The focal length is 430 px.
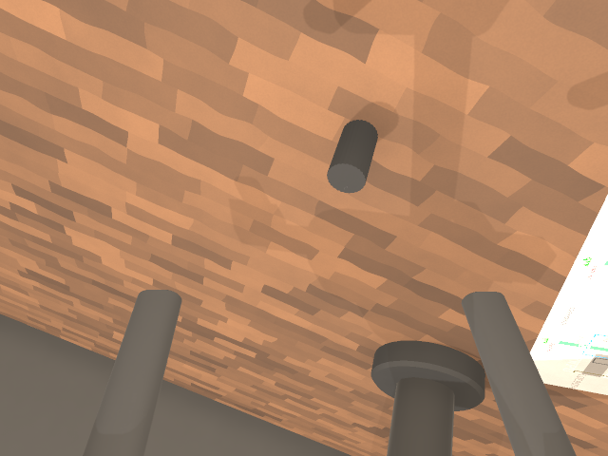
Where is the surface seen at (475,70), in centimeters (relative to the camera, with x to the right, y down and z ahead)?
(6.5, -6.0, 16.1)

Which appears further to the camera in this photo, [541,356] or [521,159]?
[541,356]

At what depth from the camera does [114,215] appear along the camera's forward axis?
314 millimetres

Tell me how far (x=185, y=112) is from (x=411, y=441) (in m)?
0.266

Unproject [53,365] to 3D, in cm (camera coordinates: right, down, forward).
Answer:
(-35.0, 19.2, 59.5)

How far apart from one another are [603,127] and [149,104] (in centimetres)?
20.5

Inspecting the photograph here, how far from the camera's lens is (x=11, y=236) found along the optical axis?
394 mm

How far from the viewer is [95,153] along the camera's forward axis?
265 millimetres

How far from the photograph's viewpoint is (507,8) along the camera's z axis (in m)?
0.143

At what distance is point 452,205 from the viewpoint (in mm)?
215

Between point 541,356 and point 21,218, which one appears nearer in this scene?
point 541,356

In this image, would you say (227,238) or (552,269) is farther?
(227,238)

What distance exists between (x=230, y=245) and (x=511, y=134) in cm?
19.3

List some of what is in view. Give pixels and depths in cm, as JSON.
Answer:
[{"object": "cap", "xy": [352, 157], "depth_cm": 17.6}]

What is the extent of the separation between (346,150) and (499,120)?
6.3 centimetres

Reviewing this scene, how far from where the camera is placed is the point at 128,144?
9.84 inches

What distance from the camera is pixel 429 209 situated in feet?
0.728

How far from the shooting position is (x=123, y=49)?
19.9 centimetres
